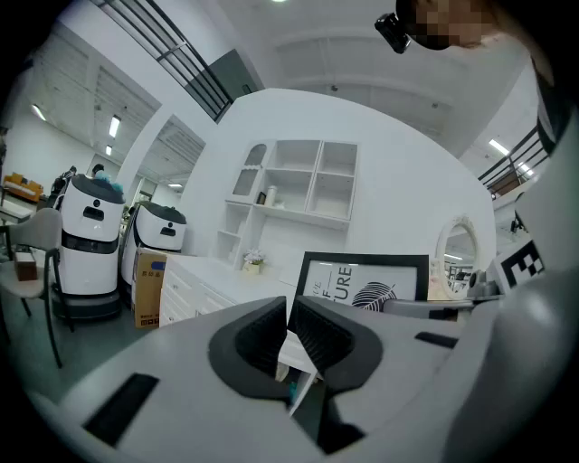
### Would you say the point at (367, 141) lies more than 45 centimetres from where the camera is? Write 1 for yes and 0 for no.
1

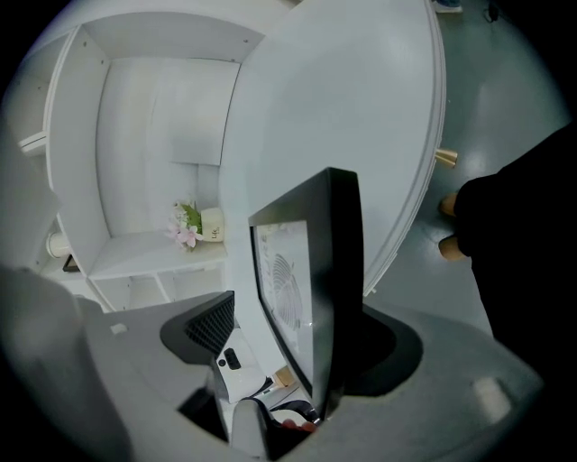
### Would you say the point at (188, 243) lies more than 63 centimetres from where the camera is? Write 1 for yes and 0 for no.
0

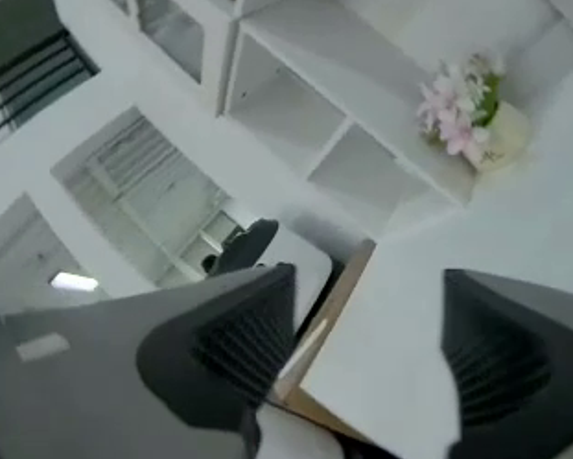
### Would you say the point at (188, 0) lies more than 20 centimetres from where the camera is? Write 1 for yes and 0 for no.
1

